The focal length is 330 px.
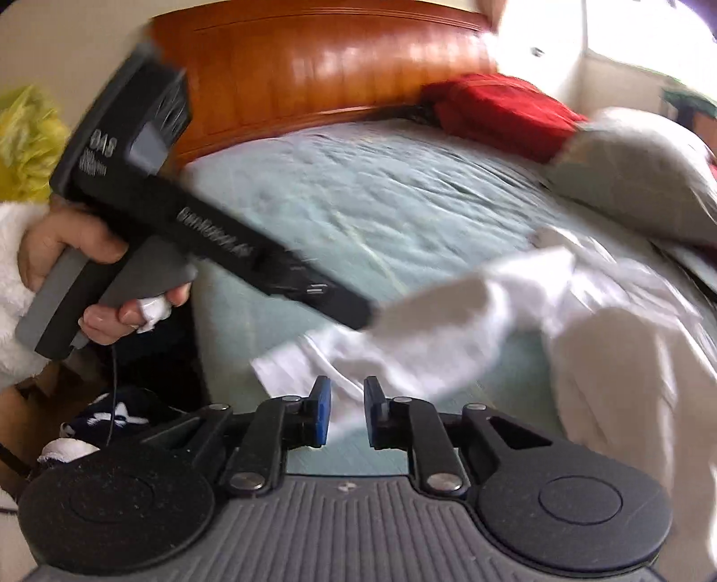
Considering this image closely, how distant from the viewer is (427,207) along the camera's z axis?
48.1cm

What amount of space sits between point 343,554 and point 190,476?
34 millimetres

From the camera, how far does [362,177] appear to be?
60.1cm

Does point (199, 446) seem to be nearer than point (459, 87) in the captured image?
Yes

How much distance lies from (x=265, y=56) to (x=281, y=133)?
303 mm

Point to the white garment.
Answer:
(448,323)

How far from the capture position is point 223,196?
1.942ft

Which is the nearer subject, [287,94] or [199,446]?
[199,446]

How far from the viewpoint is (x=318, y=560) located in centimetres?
3.9

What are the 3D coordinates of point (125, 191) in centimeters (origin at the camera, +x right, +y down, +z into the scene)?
(-10.1, -5.3, 12.0)

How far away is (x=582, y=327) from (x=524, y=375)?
65 mm

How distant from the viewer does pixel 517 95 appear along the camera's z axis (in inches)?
34.29

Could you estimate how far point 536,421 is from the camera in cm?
20.1

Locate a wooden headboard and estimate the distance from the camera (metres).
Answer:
(323, 67), 0.987 metres

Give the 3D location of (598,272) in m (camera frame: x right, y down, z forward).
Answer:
(0.286, -0.041, 0.301)

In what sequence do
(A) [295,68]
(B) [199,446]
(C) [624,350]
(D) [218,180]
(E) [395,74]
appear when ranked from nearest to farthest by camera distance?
(B) [199,446] < (C) [624,350] < (D) [218,180] < (A) [295,68] < (E) [395,74]

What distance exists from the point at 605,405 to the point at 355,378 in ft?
0.549

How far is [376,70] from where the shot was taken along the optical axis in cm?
107.8

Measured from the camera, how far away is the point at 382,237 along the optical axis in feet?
1.365
